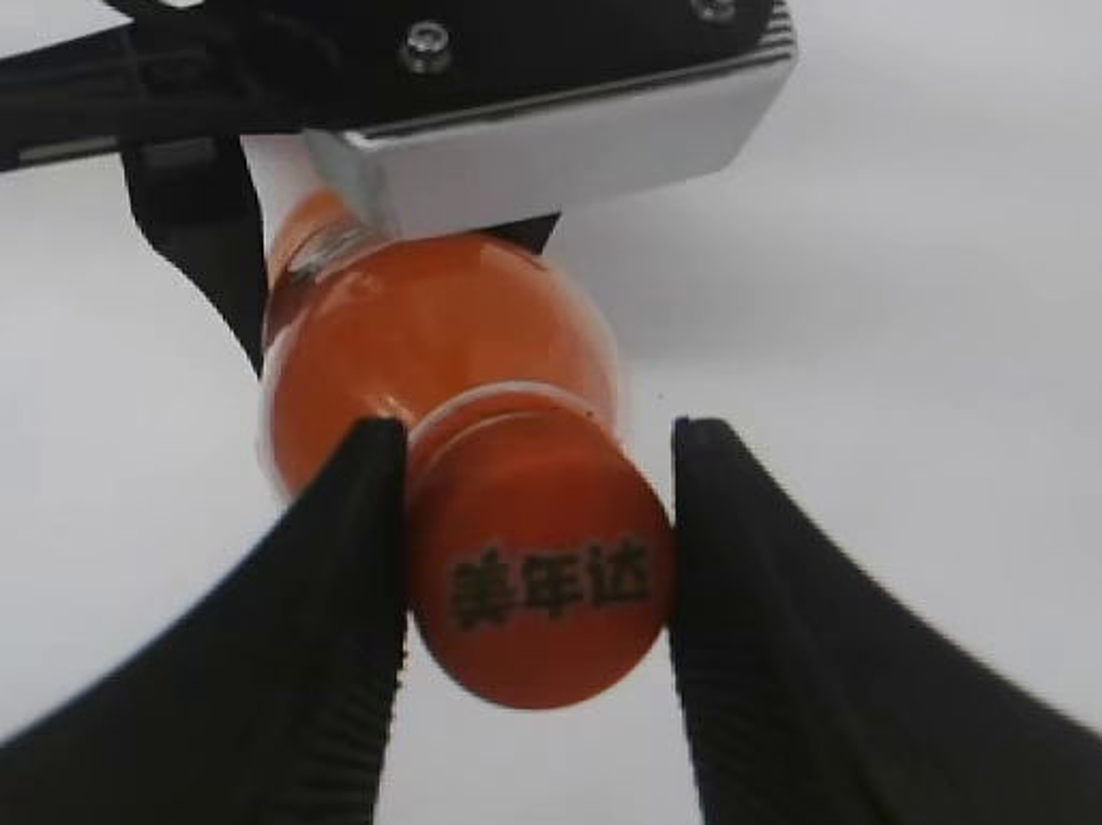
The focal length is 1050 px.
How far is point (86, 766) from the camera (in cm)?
6.2
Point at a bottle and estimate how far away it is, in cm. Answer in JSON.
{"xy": [455, 335], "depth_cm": 16.0}
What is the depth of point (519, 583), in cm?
10.6
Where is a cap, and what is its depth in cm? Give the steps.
Location: (541, 536)
Edges: (541, 410), (541, 708)
Apparent size = 708 - 410 = 298 px
Actual size ≈ 3.0 cm
Distance = focal length × actual size / apparent size = 1050 × 3.0 / 298 = 10.6 cm
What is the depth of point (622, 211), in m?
0.363
